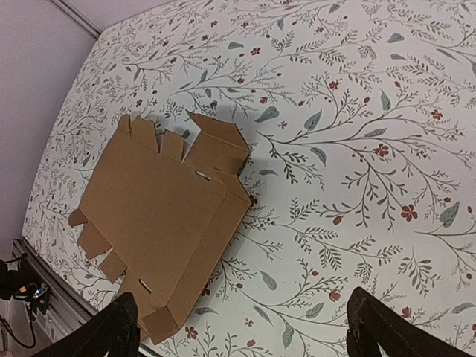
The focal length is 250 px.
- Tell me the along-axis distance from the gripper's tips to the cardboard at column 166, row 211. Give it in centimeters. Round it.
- About 23 centimeters.
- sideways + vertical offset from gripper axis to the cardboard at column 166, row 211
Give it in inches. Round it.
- It's 4 inches left and 4 inches down in the gripper's frame.
